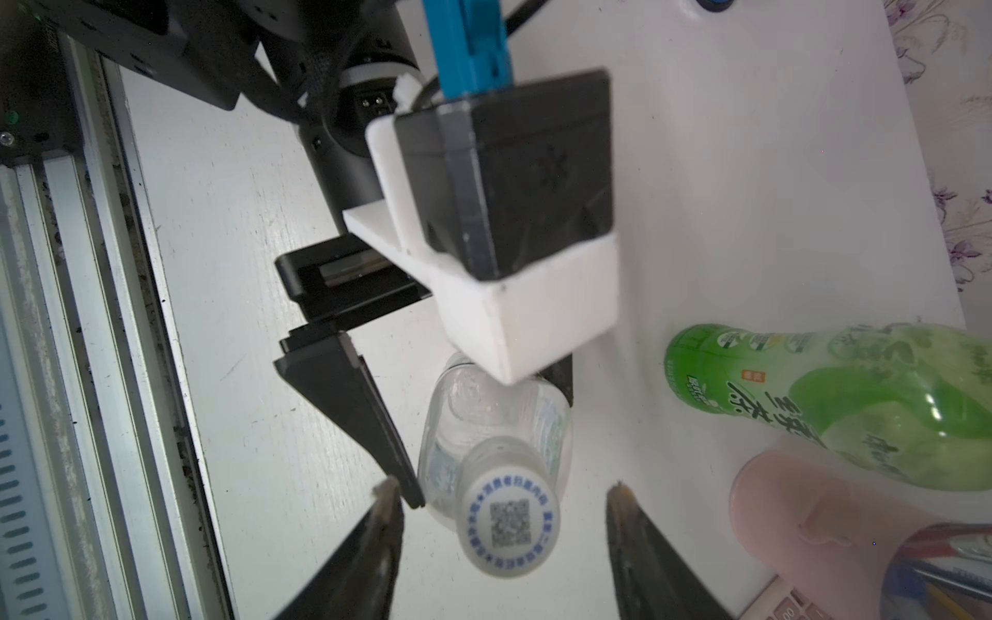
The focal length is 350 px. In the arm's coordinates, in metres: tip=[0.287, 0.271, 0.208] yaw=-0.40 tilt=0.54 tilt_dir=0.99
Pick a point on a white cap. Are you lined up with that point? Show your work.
White cap: pixel (507, 521)
Where the gripper would land: (502, 506)
Error right in the picture ≈ 0.002 m
Error up in the picture ≈ -0.004 m
Picture right, in the arm's axes = (cos(yaw), sin(yaw)) = (cos(-0.40), sin(-0.40)) = (0.921, -0.389)
Picture up, in the arm's axes = (-sin(yaw), cos(yaw)) = (0.389, 0.921)
Move = error right × picture right + error up × picture up = 0.002 × (0.921, -0.389) + (-0.004) × (0.389, 0.921) = (0.000, -0.004) m
Goal = tip + move = (0.287, 0.271) + (0.000, -0.004) = (0.287, 0.267) m
Length of the move = √(0.000² + (-0.004)²) = 0.004 m
Lined up (within 0.02 m)? 0.004 < 0.02, so yes
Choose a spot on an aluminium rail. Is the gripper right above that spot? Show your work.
Aluminium rail: pixel (108, 375)
Where the gripper would land: (502, 506)
Error right in the picture ≈ -0.286 m
Error up in the picture ≈ 0.012 m
Picture right, in the arm's axes = (cos(yaw), sin(yaw)) = (cos(-0.40), sin(-0.40)) = (0.921, -0.389)
Picture up, in the arm's axes = (-sin(yaw), cos(yaw)) = (0.389, 0.921)
Move = error right × picture right + error up × picture up = -0.286 × (0.921, -0.389) + 0.012 × (0.389, 0.921) = (-0.259, 0.122) m
Goal = tip + move = (0.287, 0.271) + (-0.259, 0.122) = (0.028, 0.393) m
Length of the move = √((-0.259)² + 0.122²) = 0.286 m
Lined up (within 0.02 m)? 0.286 ≥ 0.02, so no
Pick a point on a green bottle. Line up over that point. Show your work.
Green bottle: pixel (837, 397)
Where the gripper would land: (502, 506)
Error right in the picture ≈ 0.164 m
Error up in the picture ≈ 0.017 m
Picture right, in the arm's axes = (cos(yaw), sin(yaw)) = (cos(-0.40), sin(-0.40)) = (0.921, -0.389)
Picture up, in the arm's axes = (-sin(yaw), cos(yaw)) = (0.389, 0.921)
Move = error right × picture right + error up × picture up = 0.164 × (0.921, -0.389) + 0.017 × (0.389, 0.921) = (0.158, -0.048) m
Goal = tip + move = (0.287, 0.271) + (0.158, -0.048) = (0.445, 0.223) m
Length of the move = √(0.158² + (-0.048)²) = 0.165 m
Lined up to begin with (within 0.02 m)? 0.165 ≥ 0.02, so no
